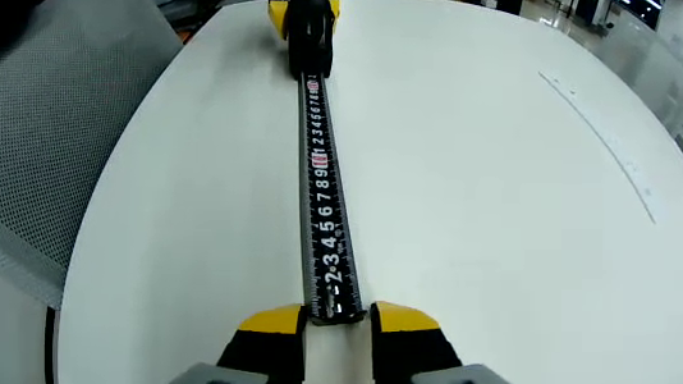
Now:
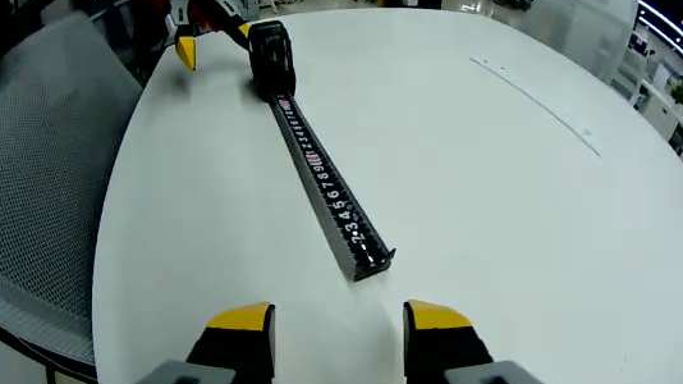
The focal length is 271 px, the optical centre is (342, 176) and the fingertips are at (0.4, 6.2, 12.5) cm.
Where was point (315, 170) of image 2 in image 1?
[315, 175]
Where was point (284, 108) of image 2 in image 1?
[310, 90]
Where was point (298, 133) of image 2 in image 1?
[315, 124]
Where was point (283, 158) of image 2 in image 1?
[292, 147]
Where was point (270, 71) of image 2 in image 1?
[304, 46]
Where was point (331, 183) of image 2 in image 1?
[329, 196]
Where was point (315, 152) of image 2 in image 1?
[325, 152]
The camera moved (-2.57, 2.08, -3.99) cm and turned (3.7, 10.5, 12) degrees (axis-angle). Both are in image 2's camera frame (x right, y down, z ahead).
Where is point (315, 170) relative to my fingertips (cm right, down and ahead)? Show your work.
In image 1: (315, 175)
Lens distortion: small
Without the rotation = (315, 175) rotated by (-3.7, -10.5, -12) degrees = (266, 204)
Shift in x = 266 - 315 = -49 px
Pixels from centre = 266 - 342 = -76 px
Depth = (focal length * move right - pixels from centre * move ahead) / shift = (271 * (-2.57) - (-76) * (-3.99)) / (-49) = (-696.47 - 303.24) / (-49) = -999.71 / (-49) = 20.4 cm
Right of the camera = (x - centre x) * depth / focal length = (315 - 342) * 20.4 / 271 = -2.0 cm
Down from the camera = (y - centre y) * depth / focal length = (170 - 176) * 20.4 / 271 = -0.5 cm
Offset = (right, down, depth) - fingertips = (-2.0, -0.5, 20.4) - (0.4, 6.2, 12.5) = (-2.4, -6.7, 7.9) cm
Would the fingertips close on that exact spot? no
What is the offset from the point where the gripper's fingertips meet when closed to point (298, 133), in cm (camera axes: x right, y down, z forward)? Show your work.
In image 1: (315, 124)
Lens distortion: small
Without the rotation = (315, 124) rotated by (-3.7, -10.5, -12) degrees = (255, 152)
Shift in x = 255 - 298 = -43 px
Pixels from centre = 255 - 342 = -87 px
Depth = (focal length * move right - pixels from centre * move ahead) / shift = (271 * (-2.57) - (-87) * (-3.99)) / (-43) = (-696.47 - 347.13) / (-43) = -1043.6 / (-43) = 24.3 cm
Right of the camera = (x - centre x) * depth / focal length = (298 - 342) * 24.3 / 271 = -3.9 cm
Down from the camera = (y - centre y) * depth / focal length = (133 - 176) * 24.3 / 271 = -3.9 cm
Offset = (right, down, depth) - fingertips = (-3.9, -3.9, 24.3) - (0.4, 6.2, 12.5) = (-4.3, -10.1, 11.8) cm
Would the fingertips close on that exact spot? no
